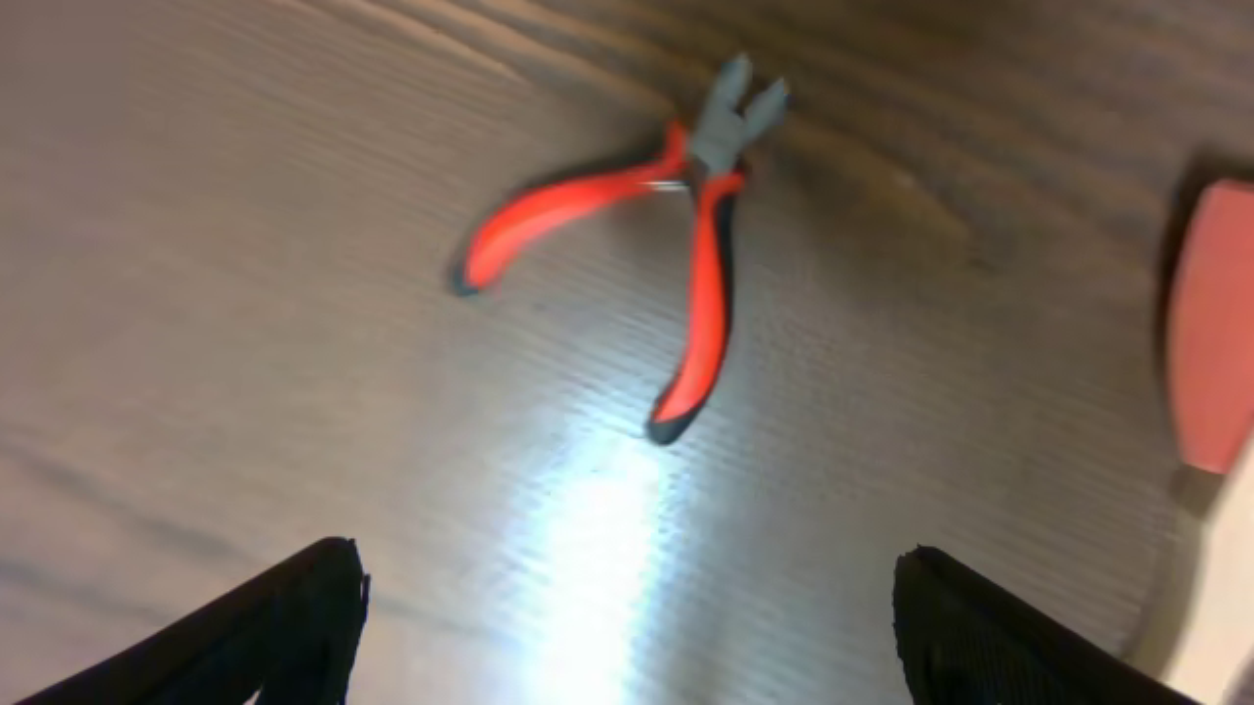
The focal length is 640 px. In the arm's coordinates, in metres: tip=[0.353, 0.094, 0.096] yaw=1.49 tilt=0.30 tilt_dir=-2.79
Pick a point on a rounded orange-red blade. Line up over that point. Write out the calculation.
Rounded orange-red blade: at (1211, 290)
Spot straight below the gripper: (669, 408)
Offset right in the image ~ 0.141 m
Offset up in the image ~ 0.039 m
Image right, in the arm's axes = (cos(yaw), sin(yaw)) = (cos(1.49), sin(1.49)) = (0.081, 0.997)
Image up, in the arm's axes = (-sin(yaw), cos(yaw)) = (-0.997, 0.081)
Move = offset right * image right + offset up * image up = 0.141 * (0.081, 0.997) + 0.039 * (-0.997, 0.081) = (-0.027, 0.144) m
New position = tip + move = (0.353, 0.094) + (-0.027, 0.144) = (0.326, 0.238) m
Distance to move = sqrt((-0.027)**2 + 0.144**2) = 0.147 m
Lined up to begin with (within 0.02 m)? 0.147 >= 0.02, so no
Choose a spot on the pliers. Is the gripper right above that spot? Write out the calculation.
Pliers: at (698, 163)
Spot straight below the gripper: (669, 408)
Offset right in the image ~ 0.006 m
Offset up in the image ~ 0.071 m
Image right, in the arm's axes = (cos(yaw), sin(yaw)) = (cos(1.49), sin(1.49)) = (0.081, 0.997)
Image up, in the arm's axes = (-sin(yaw), cos(yaw)) = (-0.997, 0.081)
Move = offset right * image right + offset up * image up = 0.006 * (0.081, 0.997) + 0.071 * (-0.997, 0.081) = (-0.070, 0.012) m
New position = tip + move = (0.353, 0.094) + (-0.070, 0.012) = (0.283, 0.106) m
Distance to move = sqrt((-0.070)**2 + 0.012**2) = 0.071 m
Lined up (within 0.02 m)? 0.071 >= 0.02, so no
